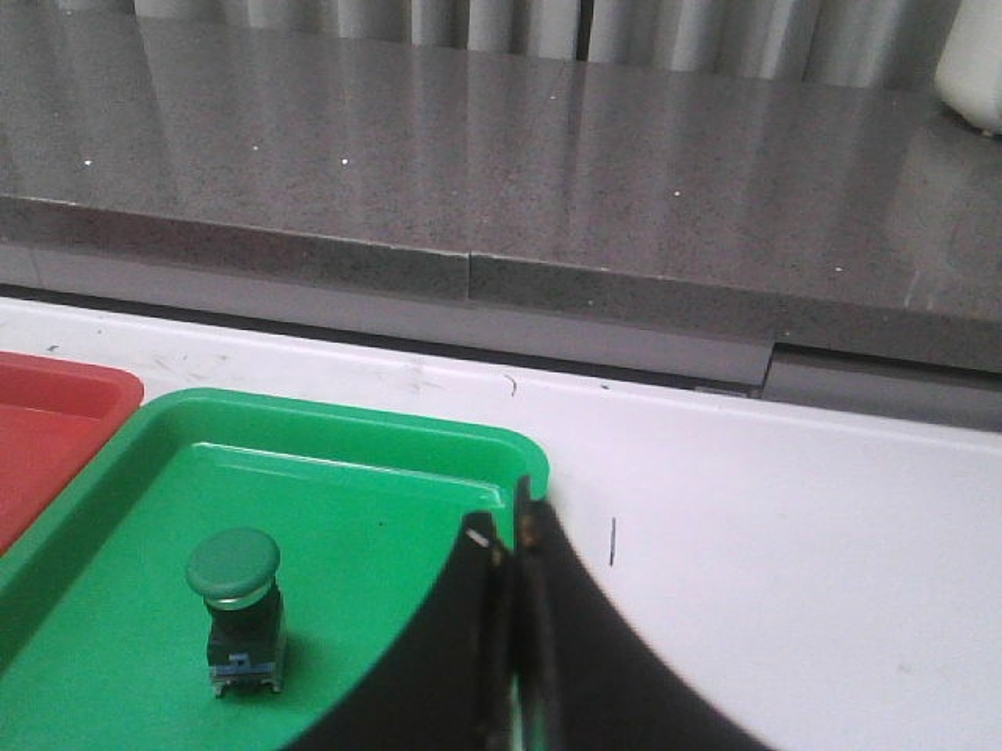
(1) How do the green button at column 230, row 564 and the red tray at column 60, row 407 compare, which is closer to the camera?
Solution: The green button
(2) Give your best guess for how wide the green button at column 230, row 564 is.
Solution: 1.4 inches
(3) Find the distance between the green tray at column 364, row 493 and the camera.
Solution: 18.6 inches
